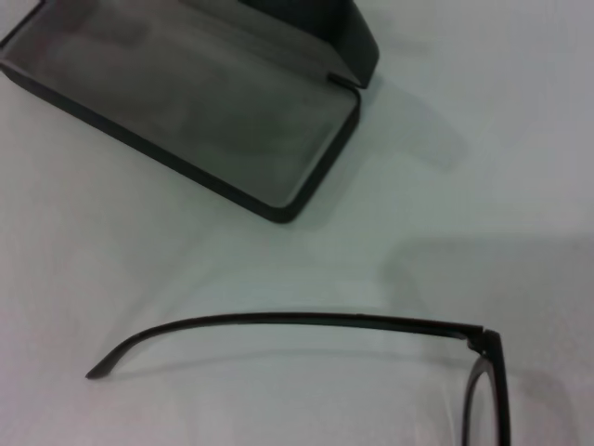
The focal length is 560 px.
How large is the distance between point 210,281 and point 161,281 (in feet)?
0.061

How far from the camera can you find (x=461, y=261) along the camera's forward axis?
213mm

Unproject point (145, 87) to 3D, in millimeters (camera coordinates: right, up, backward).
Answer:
(-70, 61, -251)

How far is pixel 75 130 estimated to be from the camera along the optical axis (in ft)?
0.792

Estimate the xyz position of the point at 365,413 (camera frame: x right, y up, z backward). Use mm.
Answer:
(22, -66, -197)

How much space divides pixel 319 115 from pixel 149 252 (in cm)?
9.1

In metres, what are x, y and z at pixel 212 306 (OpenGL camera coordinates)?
(-0.034, -0.031, -0.210)

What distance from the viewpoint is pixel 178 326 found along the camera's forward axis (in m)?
0.208

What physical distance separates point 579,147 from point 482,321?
85 millimetres

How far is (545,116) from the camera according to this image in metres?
0.236

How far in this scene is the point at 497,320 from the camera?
0.206m

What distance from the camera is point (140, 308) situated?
0.211 m

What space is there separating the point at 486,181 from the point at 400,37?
7.8cm

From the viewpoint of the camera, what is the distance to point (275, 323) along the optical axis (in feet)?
0.683

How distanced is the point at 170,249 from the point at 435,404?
0.113m

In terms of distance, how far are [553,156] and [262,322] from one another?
134 mm

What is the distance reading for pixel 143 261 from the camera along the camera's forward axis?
0.714 feet

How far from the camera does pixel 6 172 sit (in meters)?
0.233
